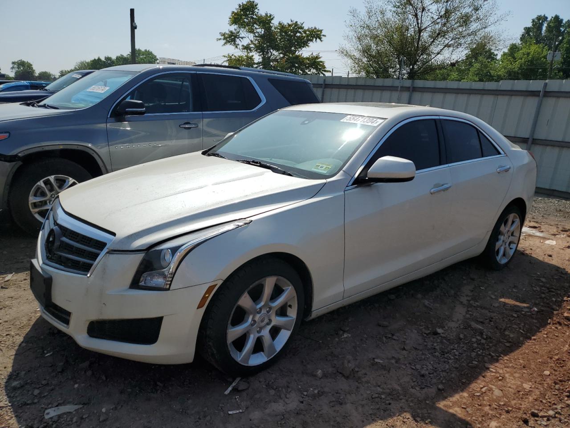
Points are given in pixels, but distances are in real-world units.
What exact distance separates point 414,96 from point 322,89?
3.13 m

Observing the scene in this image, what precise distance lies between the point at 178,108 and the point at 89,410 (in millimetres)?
3982

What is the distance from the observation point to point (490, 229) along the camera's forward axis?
173 inches

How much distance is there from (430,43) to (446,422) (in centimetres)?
2286

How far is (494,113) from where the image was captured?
1039cm

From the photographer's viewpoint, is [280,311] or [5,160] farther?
[5,160]

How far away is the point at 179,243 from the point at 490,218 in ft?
10.5

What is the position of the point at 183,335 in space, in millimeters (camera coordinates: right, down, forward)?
(-545, 648, 2416)

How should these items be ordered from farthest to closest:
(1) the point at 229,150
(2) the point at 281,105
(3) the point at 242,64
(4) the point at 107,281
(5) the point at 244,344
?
(3) the point at 242,64 → (2) the point at 281,105 → (1) the point at 229,150 → (5) the point at 244,344 → (4) the point at 107,281

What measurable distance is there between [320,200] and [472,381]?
5.09 feet

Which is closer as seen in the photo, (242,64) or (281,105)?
(281,105)

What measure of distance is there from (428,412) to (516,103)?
30.4 ft

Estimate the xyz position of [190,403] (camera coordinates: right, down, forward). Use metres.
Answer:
(-0.53, 1.07, 2.54)

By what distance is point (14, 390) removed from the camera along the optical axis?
8.35 feet

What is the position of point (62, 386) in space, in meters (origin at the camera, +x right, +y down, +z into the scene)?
(-1.29, 1.00, 2.61)

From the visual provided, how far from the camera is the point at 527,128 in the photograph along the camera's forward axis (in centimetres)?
985

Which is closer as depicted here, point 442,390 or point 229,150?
point 442,390

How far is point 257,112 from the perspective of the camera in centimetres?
625

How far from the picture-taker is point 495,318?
384 centimetres

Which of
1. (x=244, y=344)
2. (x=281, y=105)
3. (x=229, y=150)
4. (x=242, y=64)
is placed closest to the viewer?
(x=244, y=344)

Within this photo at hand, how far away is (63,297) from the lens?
2.49 meters

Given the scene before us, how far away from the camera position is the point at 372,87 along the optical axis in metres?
12.6

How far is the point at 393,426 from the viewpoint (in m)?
2.50
